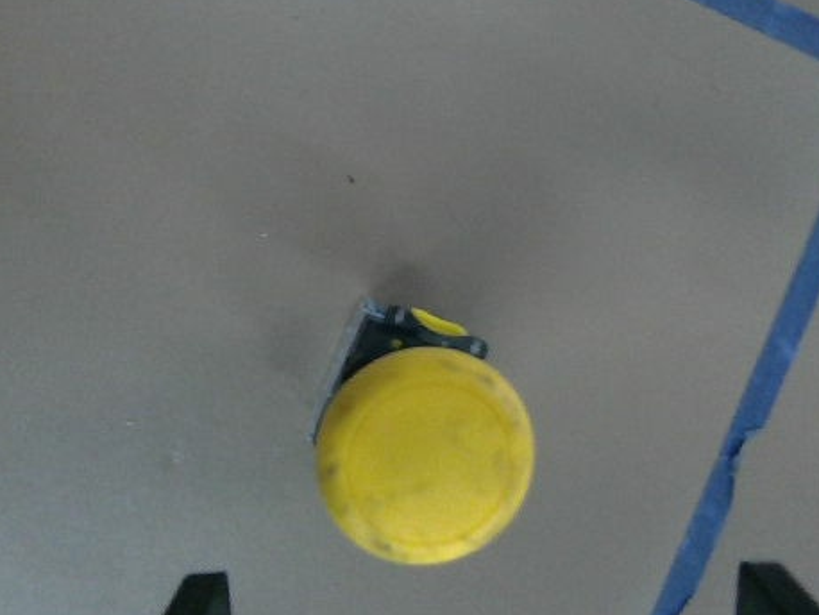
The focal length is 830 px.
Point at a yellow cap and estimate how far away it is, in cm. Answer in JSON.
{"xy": [426, 458], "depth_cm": 15.0}
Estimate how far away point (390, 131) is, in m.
0.215
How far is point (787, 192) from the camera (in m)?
0.230
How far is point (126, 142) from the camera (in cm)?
20.7
